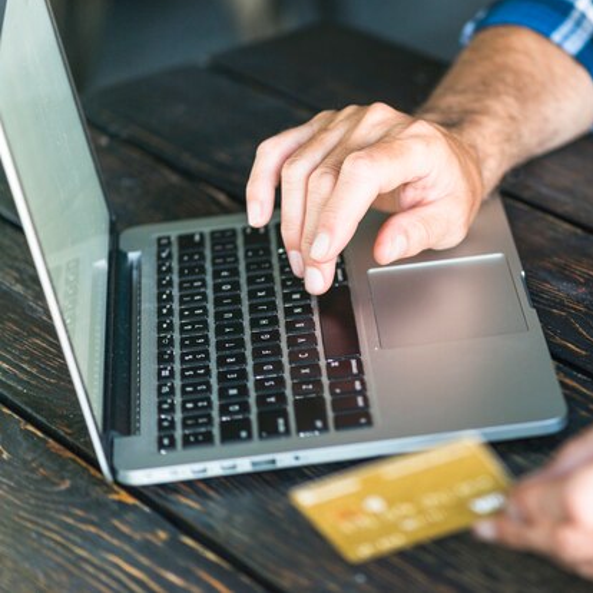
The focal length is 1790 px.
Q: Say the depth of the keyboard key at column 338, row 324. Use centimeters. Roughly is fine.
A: about 98 centimeters
